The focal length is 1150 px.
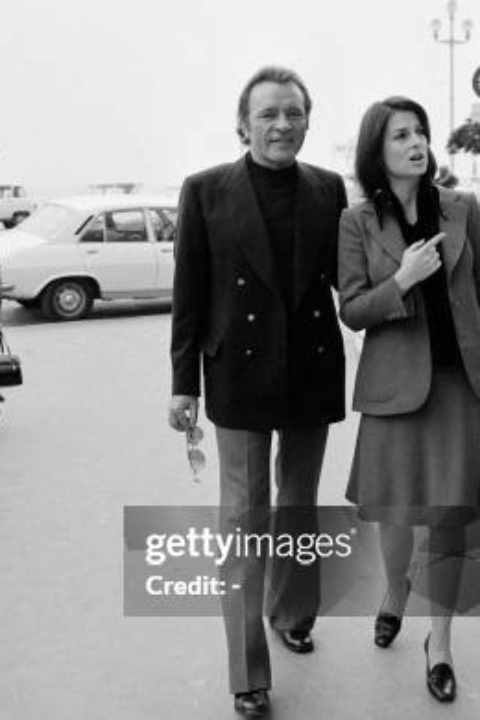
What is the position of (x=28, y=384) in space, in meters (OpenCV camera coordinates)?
(-1.75, 0.21, 9.50)

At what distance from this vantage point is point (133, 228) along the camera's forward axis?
14428mm

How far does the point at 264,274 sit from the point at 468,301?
61 centimetres

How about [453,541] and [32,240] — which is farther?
[32,240]

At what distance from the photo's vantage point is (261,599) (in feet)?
11.7

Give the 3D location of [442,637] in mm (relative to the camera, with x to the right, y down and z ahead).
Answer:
(634, 872, 3619)

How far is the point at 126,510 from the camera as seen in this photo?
5686 mm

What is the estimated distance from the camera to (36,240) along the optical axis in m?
14.1

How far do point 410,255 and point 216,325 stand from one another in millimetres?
646

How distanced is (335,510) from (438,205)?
2.01 metres

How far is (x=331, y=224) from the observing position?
356cm

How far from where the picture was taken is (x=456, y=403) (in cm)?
345

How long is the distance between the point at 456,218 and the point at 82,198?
38.9 feet

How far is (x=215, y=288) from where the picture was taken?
11.7 feet

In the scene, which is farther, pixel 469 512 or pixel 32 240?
pixel 32 240

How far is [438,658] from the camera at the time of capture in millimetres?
3618

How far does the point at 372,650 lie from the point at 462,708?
20.0 inches

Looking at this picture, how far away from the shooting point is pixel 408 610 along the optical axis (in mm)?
4312

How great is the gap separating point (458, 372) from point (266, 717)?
118cm

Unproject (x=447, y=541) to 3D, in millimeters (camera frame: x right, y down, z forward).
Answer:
(639, 560, 3556)

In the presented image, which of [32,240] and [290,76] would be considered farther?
[32,240]
